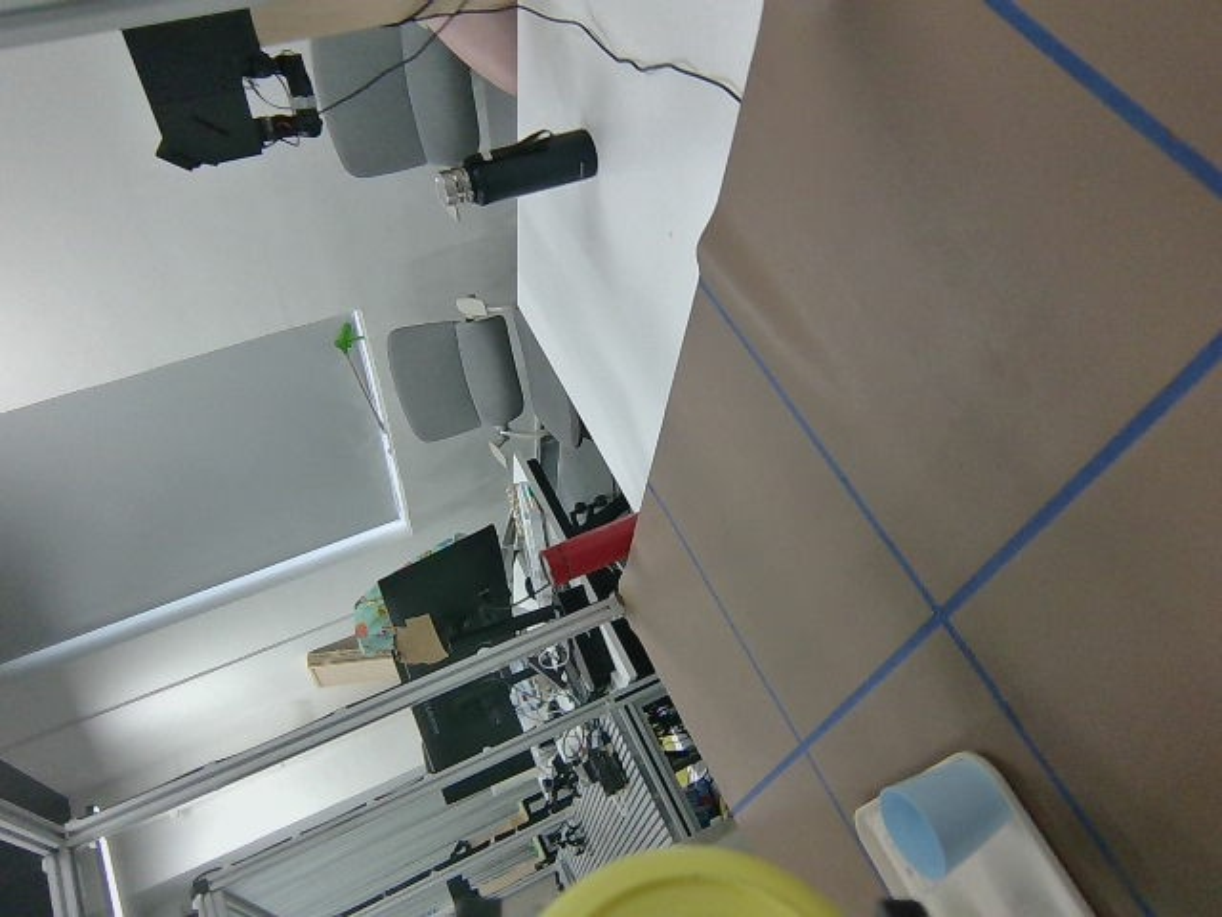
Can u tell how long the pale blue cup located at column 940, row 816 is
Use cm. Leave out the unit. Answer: 10.0
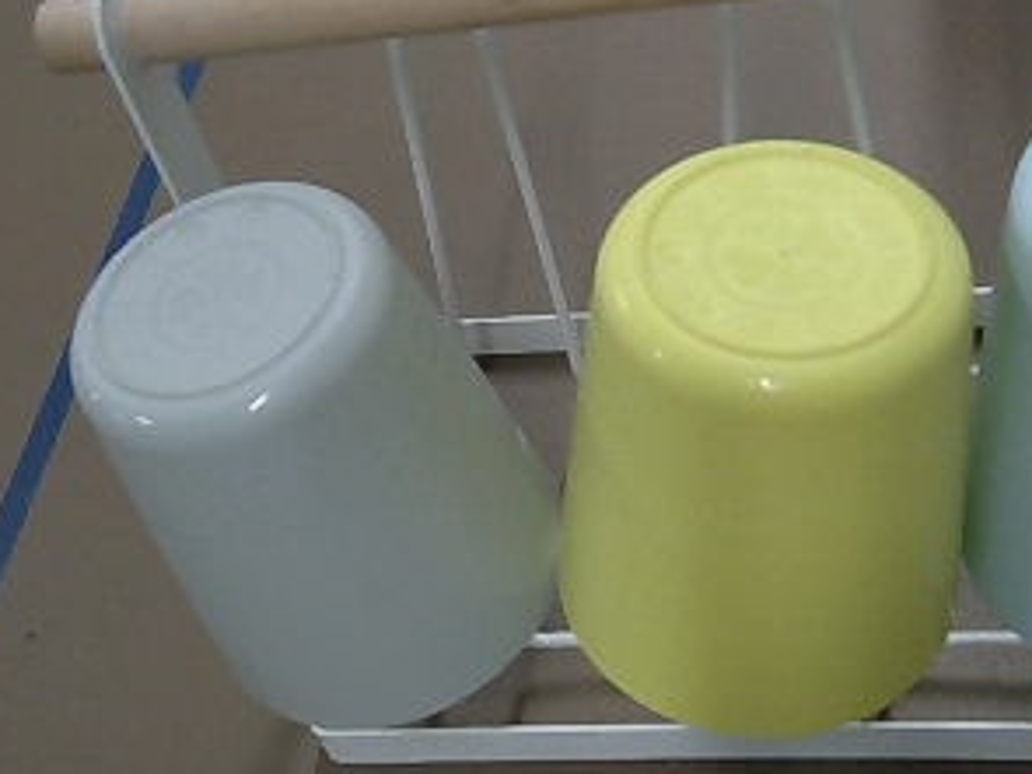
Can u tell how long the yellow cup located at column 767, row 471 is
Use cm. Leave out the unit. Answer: 10.4
